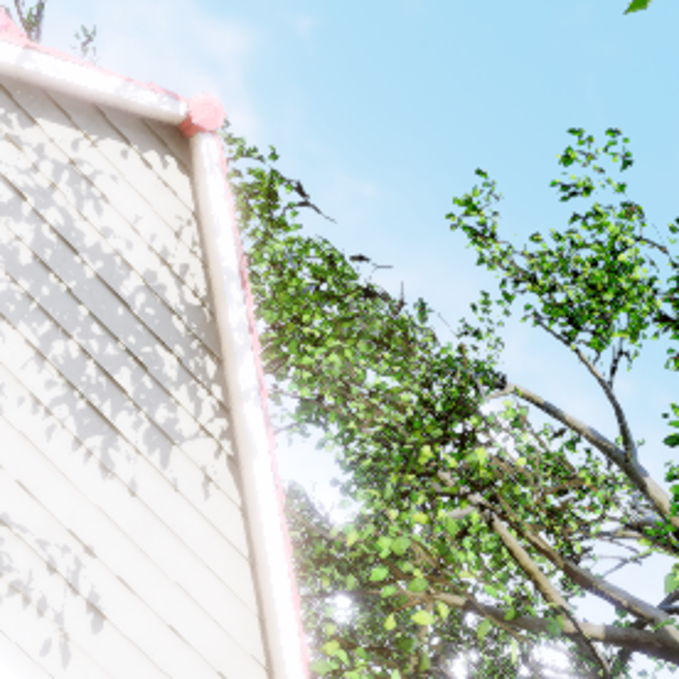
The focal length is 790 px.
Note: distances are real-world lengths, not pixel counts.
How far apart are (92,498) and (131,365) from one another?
104 cm

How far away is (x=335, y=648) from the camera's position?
19.7ft

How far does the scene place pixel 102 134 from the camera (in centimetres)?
645

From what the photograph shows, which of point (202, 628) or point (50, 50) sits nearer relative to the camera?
point (50, 50)

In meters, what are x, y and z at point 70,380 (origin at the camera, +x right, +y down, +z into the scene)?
(-2.11, 0.28, 6.19)

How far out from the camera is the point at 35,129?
6176 millimetres

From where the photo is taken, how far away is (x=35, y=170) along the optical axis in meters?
6.16

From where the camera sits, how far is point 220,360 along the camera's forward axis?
687 cm

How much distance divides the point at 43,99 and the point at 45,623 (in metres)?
4.02

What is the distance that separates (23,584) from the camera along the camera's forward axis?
5949 mm

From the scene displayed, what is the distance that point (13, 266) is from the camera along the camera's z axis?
6021mm

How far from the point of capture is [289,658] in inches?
264

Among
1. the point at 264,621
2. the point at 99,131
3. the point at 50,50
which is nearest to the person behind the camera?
the point at 50,50

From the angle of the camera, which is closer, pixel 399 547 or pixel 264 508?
pixel 399 547

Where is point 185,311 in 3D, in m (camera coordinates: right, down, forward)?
(-1.33, -0.28, 6.74)

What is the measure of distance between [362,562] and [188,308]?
14.3 metres

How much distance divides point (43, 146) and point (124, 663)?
13.2ft

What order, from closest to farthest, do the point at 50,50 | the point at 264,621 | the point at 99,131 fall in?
the point at 50,50, the point at 99,131, the point at 264,621

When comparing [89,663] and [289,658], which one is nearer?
[89,663]

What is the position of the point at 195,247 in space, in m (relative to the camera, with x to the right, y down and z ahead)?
(-1.28, -0.84, 6.82)

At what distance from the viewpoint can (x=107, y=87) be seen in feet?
20.4

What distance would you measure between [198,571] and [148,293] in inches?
89.2

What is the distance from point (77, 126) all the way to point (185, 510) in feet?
10.8
